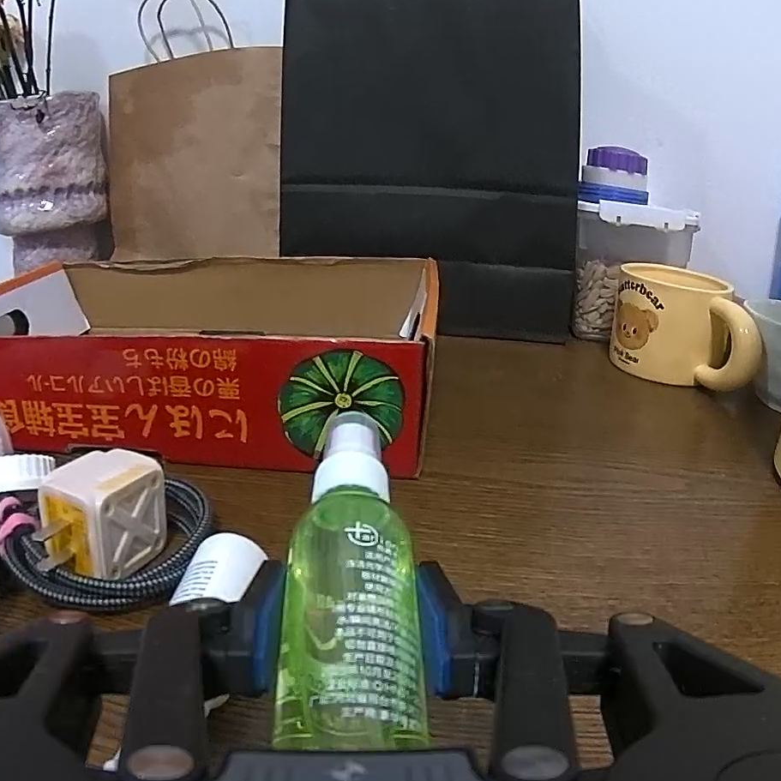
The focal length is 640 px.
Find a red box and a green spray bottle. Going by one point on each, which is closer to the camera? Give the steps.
Red box: at (208, 361), depth: about 30.3 cm
Green spray bottle: at (351, 670), depth: about 10.6 cm
Compare the depths: 10.6 < 30.3
Closer to the camera: green spray bottle
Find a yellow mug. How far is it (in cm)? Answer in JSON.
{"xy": [675, 315], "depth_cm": 43.0}
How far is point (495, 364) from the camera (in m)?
0.485
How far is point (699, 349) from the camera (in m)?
0.435
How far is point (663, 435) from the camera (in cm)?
36.7
